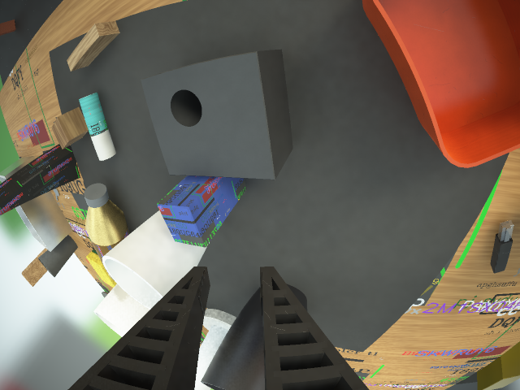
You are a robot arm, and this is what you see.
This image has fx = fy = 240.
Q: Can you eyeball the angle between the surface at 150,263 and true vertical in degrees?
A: 6°.
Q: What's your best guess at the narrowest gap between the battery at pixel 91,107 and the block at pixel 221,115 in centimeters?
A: 10.9 centimeters.
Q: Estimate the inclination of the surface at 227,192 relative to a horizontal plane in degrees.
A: 90°.
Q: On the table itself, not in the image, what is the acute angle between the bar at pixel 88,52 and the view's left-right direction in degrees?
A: 20°.
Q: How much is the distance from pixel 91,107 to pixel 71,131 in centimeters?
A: 5.3 centimeters.
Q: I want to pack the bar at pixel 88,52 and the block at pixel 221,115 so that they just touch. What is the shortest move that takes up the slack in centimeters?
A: 7.6 centimeters.
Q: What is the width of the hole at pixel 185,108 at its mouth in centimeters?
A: 2.2 centimeters.
